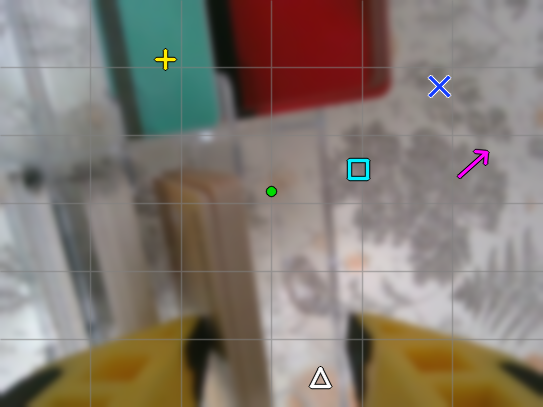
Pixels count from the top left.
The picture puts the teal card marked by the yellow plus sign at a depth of 7 centimetres.
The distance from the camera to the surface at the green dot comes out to 18 centimetres.
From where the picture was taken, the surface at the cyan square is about 20 centimetres away.
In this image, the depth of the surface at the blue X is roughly 21 centimetres.
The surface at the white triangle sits 22 centimetres from the camera.
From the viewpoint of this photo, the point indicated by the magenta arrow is 23 centimetres away.
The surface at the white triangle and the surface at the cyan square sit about 14 centimetres from each other.
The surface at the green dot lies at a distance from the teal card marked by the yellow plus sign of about 11 centimetres.
